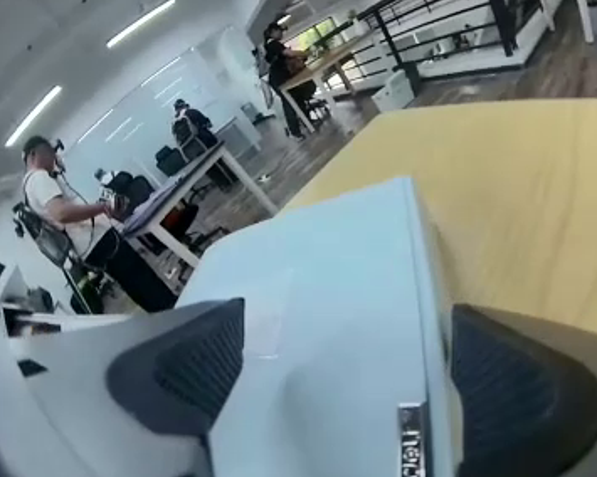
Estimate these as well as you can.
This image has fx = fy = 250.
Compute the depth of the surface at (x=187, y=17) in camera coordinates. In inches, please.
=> about 137.9 inches
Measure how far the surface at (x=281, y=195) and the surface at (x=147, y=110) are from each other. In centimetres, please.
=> about 362.2 centimetres
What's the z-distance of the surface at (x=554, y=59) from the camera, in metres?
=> about 1.017 metres
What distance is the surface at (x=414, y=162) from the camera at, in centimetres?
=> about 26.8 centimetres
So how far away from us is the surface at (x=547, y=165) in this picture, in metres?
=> about 0.146 metres
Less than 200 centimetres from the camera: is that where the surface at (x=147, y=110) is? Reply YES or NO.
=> NO
